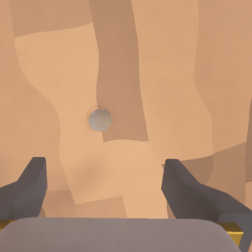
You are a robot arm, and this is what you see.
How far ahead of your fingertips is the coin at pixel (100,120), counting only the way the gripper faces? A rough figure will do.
Around 0.05 m

